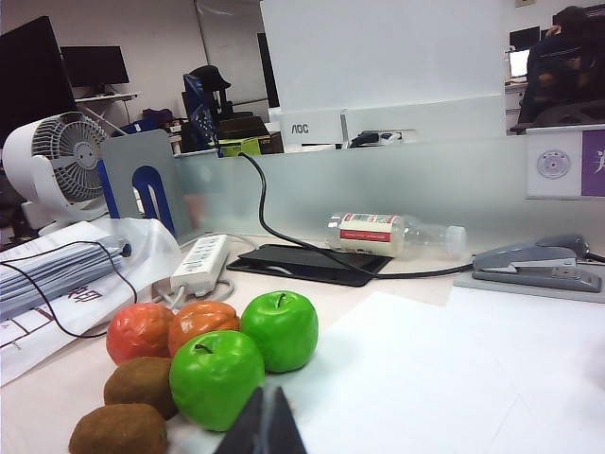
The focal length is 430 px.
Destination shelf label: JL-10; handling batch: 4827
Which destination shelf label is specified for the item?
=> JL-10
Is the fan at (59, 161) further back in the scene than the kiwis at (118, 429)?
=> yep
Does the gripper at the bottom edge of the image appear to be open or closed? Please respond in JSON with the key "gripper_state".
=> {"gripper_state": "closed"}
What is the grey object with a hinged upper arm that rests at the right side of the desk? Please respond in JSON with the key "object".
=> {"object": "stapler"}
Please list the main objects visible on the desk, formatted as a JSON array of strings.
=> ["green apples", "red-orange fruits", "brown kiwis", "power strip", "fan", "plastic bottle", "stapler", "black flat device", "black cable", "white paper", "plastic bag"]
